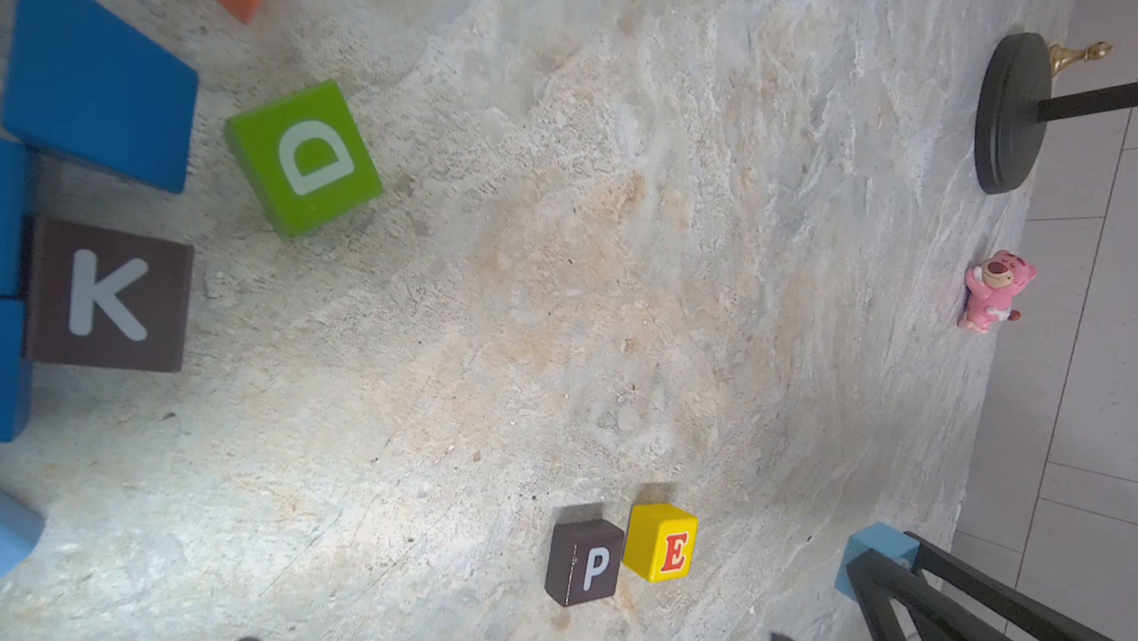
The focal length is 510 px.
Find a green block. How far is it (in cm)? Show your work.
Pixel: (297, 142)
Endpoints: (251, 182), (359, 133)
Size in pixels = √((359 - 251)² + (182 - 133)²) = 119 px
Physical size ≈ 3.0 cm
Depth = focal length × physical size / size in pixels = 510 × 3.0 / 119 = 12.9 cm
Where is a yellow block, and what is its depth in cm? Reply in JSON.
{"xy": [664, 528], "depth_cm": 23.8}
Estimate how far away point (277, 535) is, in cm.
15.8
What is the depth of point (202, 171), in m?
0.133
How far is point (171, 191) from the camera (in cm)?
12.9
